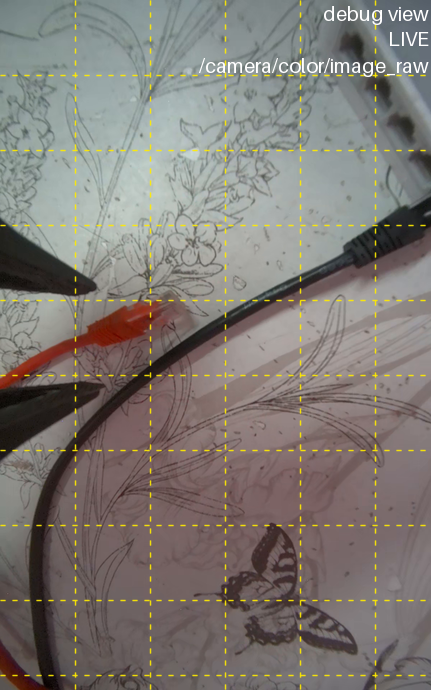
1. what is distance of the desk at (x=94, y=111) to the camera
Approximately 106 millimeters.
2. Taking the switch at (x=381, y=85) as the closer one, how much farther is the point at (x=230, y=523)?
Approximately 48 millimeters.
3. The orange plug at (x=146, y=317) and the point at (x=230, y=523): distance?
Approximately 118 millimeters.
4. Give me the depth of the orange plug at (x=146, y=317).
Approximately 107 millimeters.
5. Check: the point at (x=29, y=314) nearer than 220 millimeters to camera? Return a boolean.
True
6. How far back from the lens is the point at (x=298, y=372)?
Approximately 115 millimeters.
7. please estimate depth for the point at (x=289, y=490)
Approximately 125 millimeters.
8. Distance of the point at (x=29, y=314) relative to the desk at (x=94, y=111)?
Approximately 96 millimeters.
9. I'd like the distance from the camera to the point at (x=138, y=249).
Approximately 113 millimeters.
